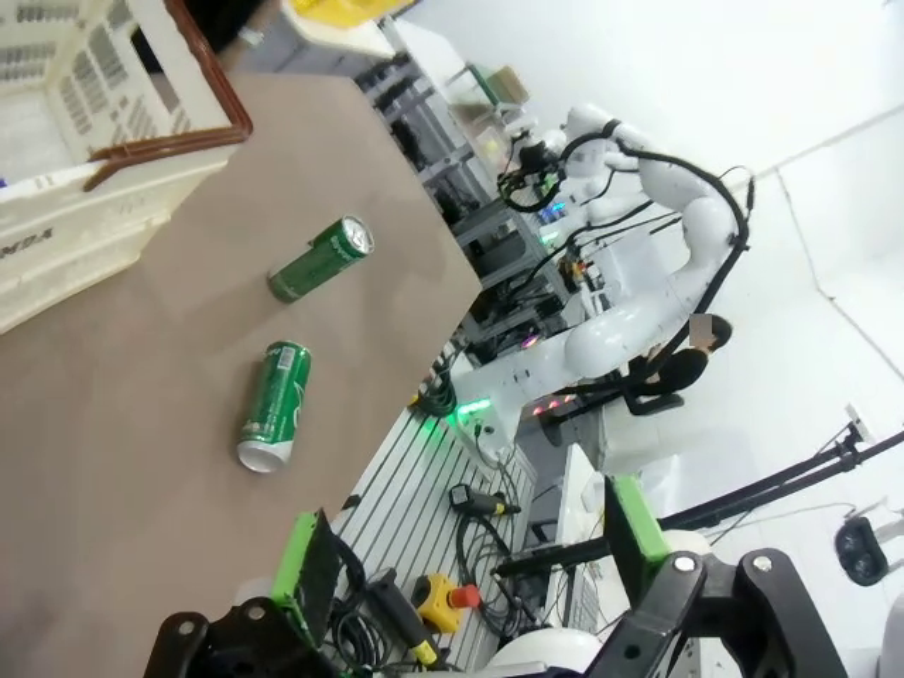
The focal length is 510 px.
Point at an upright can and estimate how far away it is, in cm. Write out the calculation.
Location: (322, 259)
Edge pixels: (309, 244), (331, 279)
Size in the image = √((331 - 309)² + (279 - 244)²) = 41 px
Physical size ≈ 5.4 cm
Distance from the camera = focal length × physical size / size in the image = 510 × 5.4 / 41 = 67.2 cm
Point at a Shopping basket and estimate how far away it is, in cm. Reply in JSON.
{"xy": [170, 141], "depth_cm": 29.2}
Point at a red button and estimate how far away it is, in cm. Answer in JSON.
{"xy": [466, 596], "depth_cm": 82.4}
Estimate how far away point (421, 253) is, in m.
1.255
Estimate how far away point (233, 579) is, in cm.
43.1
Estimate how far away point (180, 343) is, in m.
0.494
